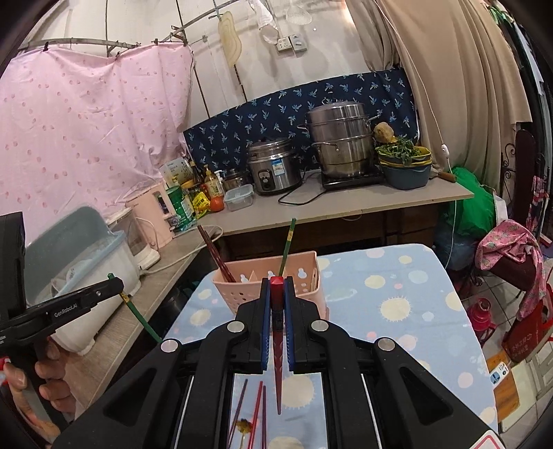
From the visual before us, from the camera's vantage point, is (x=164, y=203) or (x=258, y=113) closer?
(x=164, y=203)

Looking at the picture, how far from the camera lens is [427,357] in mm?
239

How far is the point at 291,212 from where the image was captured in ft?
2.71

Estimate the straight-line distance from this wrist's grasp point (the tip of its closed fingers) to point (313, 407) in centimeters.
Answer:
26.1

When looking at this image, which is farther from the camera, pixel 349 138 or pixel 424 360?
pixel 349 138

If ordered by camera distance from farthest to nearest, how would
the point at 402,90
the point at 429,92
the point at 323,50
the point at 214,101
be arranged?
the point at 214,101, the point at 323,50, the point at 402,90, the point at 429,92

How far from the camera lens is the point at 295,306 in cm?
9.2

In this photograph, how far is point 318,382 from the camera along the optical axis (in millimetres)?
279

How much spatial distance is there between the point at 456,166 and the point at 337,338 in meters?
1.42

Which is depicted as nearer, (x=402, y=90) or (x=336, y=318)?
(x=336, y=318)

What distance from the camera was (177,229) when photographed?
0.95 metres

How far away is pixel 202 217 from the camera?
1.08 m

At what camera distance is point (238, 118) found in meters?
1.15

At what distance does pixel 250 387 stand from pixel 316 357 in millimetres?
333

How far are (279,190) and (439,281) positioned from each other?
0.82 m

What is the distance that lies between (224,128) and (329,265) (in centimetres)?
108.9

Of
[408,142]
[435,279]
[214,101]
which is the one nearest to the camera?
[435,279]

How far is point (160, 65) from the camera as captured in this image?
851 millimetres

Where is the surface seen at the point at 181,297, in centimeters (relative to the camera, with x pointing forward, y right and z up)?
(75.2, -37.7, -25.5)

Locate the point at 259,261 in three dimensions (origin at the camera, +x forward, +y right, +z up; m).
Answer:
(0.394, -0.034, -0.055)

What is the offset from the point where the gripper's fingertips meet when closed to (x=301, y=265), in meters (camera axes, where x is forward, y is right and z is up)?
(0.247, 0.041, -0.023)

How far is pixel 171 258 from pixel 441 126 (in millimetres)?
1400

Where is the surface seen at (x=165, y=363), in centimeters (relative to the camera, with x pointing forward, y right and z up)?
(5.3, -3.7, -4.3)

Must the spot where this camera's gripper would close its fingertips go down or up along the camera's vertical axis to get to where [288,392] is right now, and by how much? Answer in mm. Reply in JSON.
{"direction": "down", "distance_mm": 224}

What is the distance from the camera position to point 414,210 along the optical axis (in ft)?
2.51

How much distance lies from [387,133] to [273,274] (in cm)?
86.8

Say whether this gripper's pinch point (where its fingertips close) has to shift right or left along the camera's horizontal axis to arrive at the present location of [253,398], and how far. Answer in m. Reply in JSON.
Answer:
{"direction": "left", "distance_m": 0.042}
